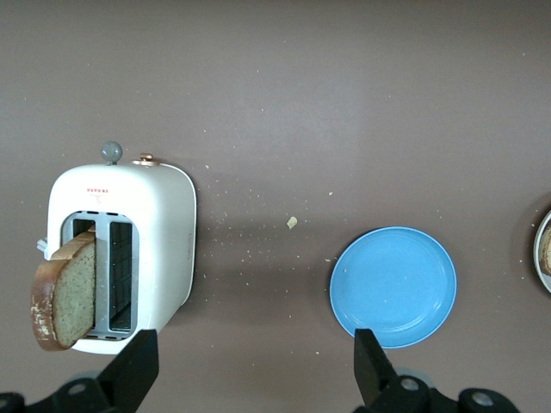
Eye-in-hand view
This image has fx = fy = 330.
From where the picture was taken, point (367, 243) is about 52.3 cm away.
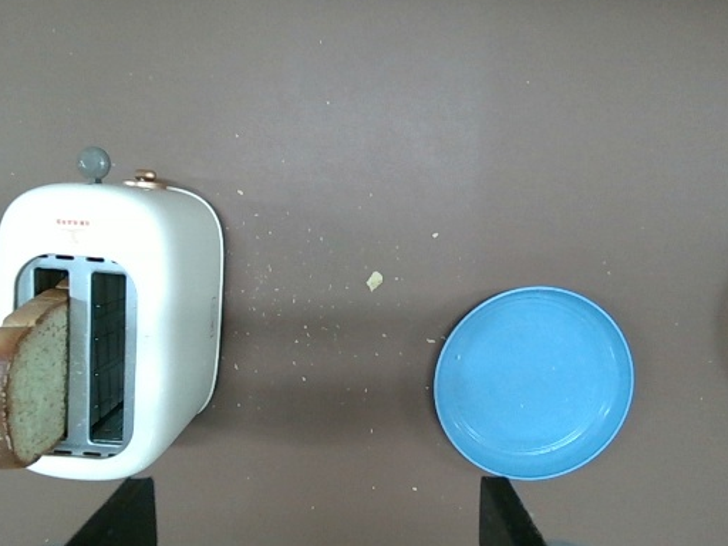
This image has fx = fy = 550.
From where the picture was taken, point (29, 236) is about 37.9 cm away.
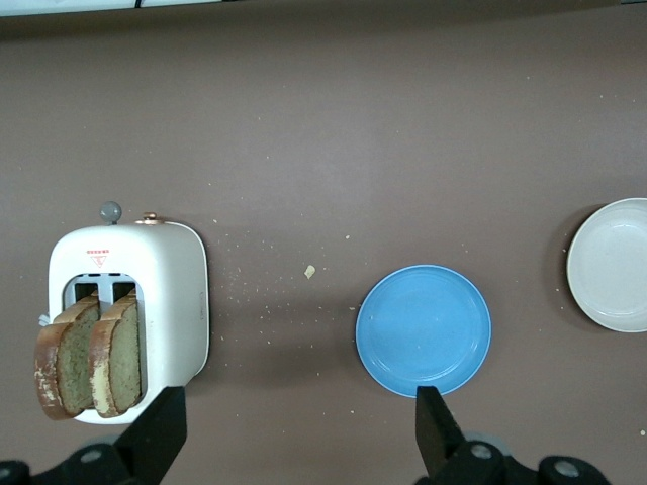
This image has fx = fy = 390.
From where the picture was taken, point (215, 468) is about 60.0 cm away.
